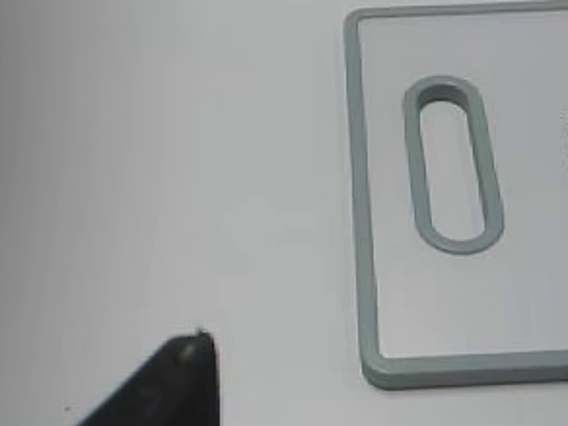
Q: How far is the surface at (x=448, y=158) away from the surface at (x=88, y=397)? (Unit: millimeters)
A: 194 mm.
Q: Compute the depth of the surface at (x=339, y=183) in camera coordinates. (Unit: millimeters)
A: 455 mm.
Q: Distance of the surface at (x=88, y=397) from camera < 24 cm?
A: No.
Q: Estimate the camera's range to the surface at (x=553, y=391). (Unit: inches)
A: 14.9 in.
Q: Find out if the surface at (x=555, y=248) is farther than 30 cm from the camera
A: Yes.
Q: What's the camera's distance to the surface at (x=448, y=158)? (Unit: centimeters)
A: 45.5 cm.
